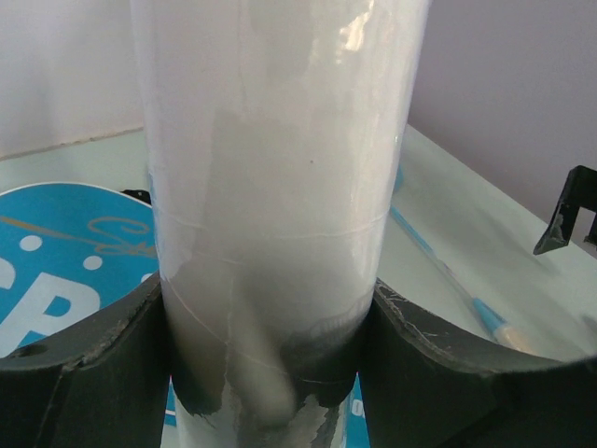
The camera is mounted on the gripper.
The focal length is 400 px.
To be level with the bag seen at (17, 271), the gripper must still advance 147 millimetres.
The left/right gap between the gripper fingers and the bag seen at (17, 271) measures 266 millimetres to the left.
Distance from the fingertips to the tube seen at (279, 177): 78 millimetres.
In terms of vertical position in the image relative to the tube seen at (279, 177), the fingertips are further down.
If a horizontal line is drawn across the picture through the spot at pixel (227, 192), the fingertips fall below it.
